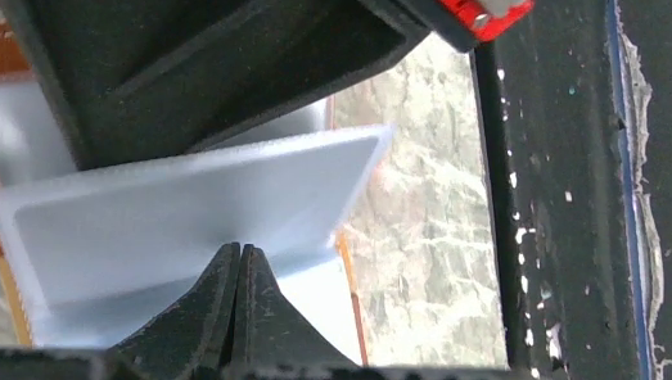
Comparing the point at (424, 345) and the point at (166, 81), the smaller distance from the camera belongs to the point at (166, 81).
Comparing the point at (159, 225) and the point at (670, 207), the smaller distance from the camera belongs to the point at (159, 225).
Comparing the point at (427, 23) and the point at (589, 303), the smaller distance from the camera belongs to the point at (427, 23).
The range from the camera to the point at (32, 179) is 117 mm.
